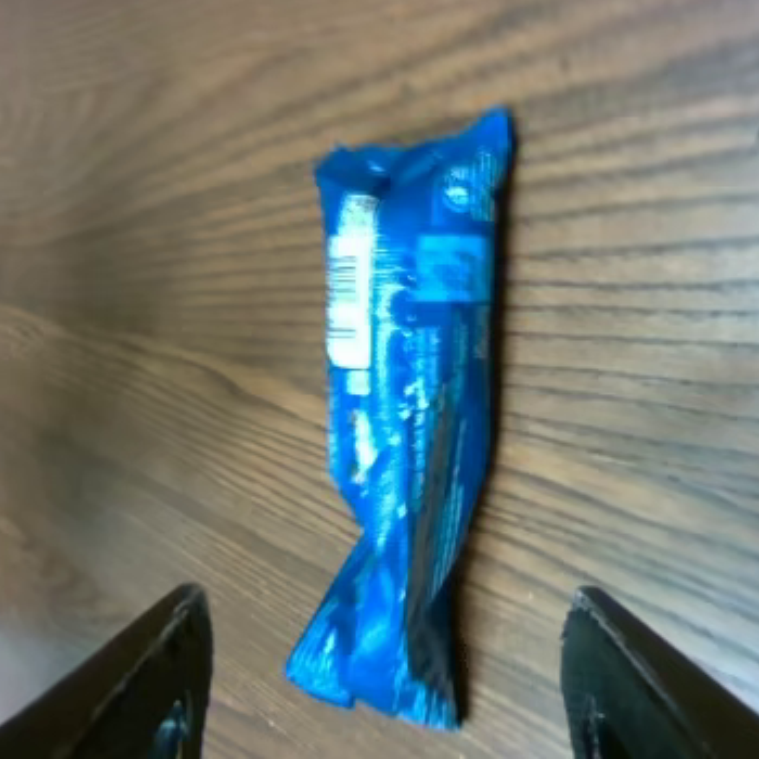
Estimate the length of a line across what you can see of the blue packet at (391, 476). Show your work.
Actual size ≈ 17.2 cm
Edges: (376, 708), (414, 145)
Apparent size = √((414 - 376)² + (708 - 145)²) = 564 px
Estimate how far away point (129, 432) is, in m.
0.367
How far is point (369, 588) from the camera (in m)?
0.215
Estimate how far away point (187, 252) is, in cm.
30.9
